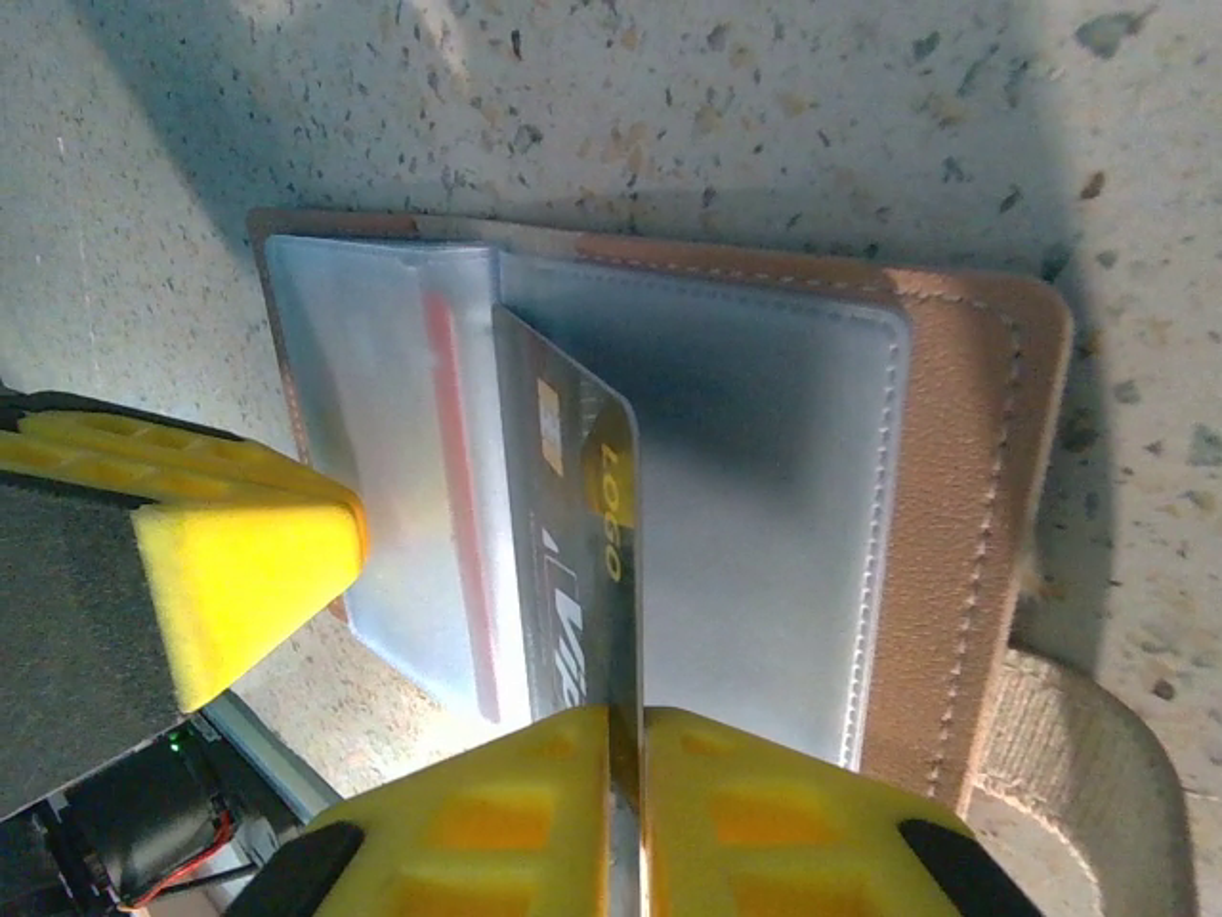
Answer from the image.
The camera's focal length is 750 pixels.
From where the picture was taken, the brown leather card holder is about 7.0 cm away.
